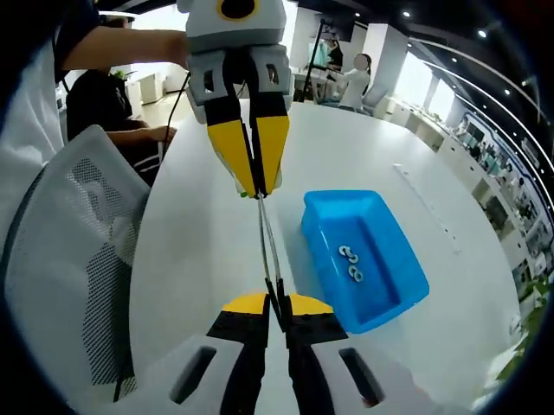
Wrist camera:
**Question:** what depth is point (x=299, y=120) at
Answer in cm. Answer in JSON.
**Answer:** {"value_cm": 52.0}

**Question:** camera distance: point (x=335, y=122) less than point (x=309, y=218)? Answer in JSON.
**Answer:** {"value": false}

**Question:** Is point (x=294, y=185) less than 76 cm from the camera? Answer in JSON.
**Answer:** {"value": true}

